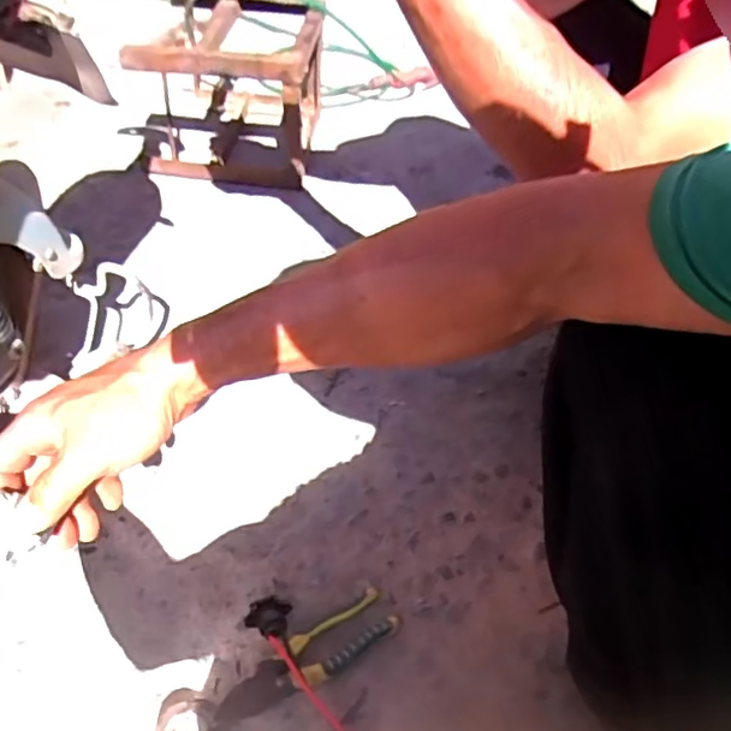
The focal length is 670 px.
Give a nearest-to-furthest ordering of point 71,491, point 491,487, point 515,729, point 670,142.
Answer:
point 71,491, point 670,142, point 515,729, point 491,487

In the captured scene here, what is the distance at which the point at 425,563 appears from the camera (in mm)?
708

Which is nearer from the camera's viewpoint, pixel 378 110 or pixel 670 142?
pixel 670 142

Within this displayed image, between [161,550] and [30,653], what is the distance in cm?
15.6

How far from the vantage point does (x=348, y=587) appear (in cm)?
67.2

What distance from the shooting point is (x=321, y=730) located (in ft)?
1.90

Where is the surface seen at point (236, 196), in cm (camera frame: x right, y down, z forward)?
(-21.9, -28.1, 113.6)

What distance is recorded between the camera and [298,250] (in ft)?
3.52

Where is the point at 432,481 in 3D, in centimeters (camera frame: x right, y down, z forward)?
(7.5, 13.5, 77.3)

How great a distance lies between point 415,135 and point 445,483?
0.84 m

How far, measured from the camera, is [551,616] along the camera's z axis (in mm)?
674

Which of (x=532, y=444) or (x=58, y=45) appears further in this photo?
(x=532, y=444)

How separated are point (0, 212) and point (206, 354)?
30.0 cm

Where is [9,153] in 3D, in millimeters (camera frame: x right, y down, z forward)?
(-674, -398, 1250)

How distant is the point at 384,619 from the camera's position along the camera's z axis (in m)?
0.65

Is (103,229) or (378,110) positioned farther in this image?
(378,110)

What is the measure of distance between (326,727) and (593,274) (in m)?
0.46

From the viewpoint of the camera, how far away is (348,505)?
0.75 m

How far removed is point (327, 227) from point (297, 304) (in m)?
0.78

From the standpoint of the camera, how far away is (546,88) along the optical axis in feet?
1.44

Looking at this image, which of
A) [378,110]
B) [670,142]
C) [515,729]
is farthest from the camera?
[378,110]

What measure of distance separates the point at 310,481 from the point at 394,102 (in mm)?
955

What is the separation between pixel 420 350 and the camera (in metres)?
0.39
